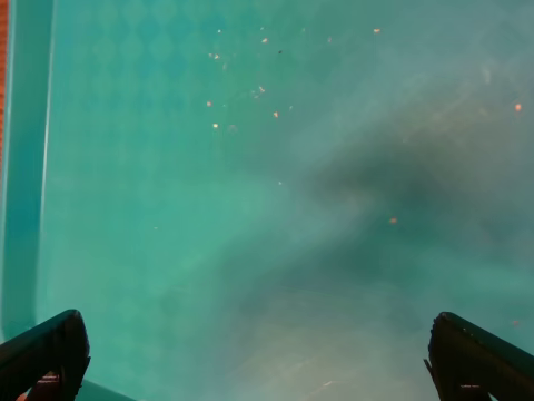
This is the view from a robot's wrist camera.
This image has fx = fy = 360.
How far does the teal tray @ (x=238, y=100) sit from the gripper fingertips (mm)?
I estimate 105 mm.
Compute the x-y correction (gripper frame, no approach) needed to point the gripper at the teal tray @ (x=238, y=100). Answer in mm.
It's 9 mm to the left and 44 mm up.
